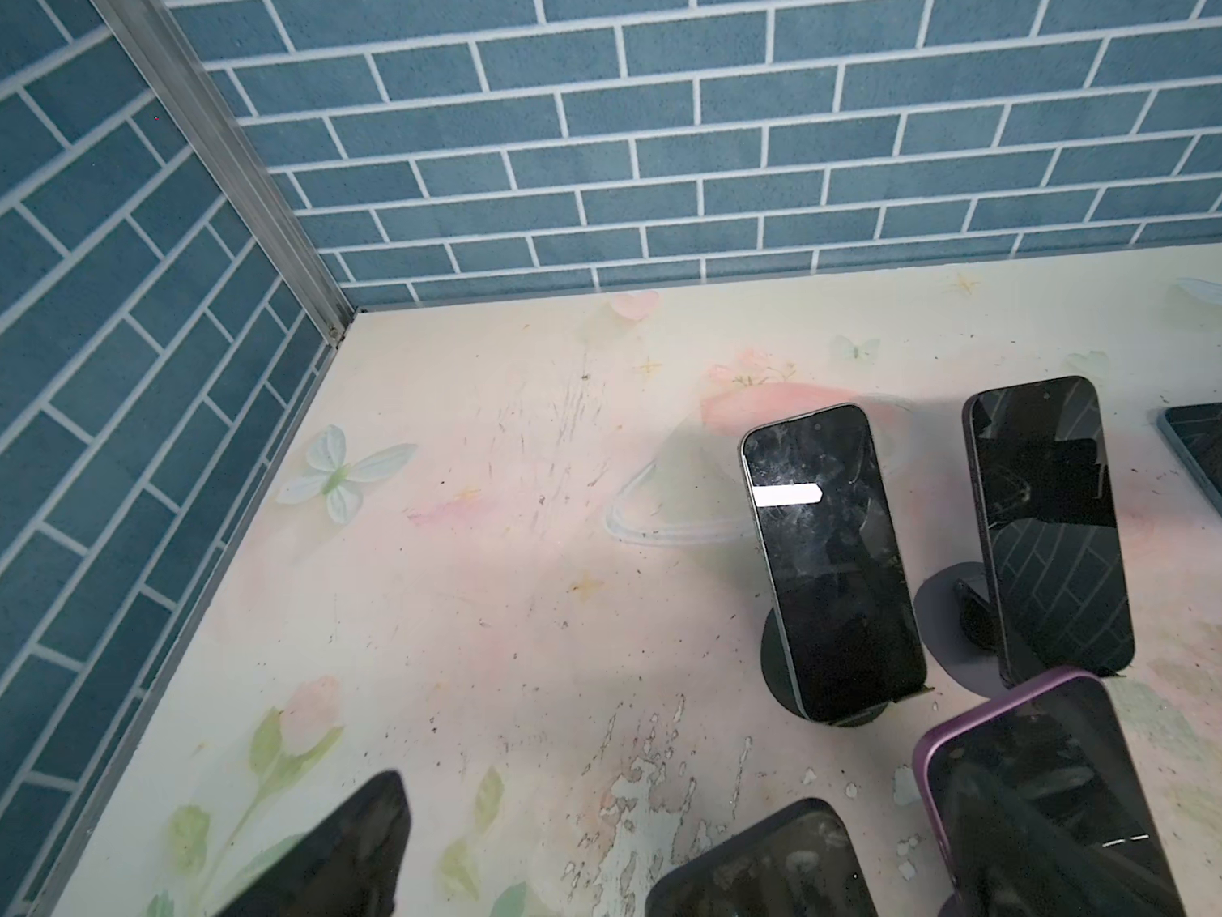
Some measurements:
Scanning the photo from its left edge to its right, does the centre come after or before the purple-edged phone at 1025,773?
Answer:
Before.
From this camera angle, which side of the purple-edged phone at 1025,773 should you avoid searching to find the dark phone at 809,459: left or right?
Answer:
Right.
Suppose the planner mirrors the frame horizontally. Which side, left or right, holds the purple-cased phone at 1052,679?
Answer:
Left.
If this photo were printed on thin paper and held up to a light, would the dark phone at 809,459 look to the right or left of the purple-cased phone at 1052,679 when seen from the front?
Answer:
Left.
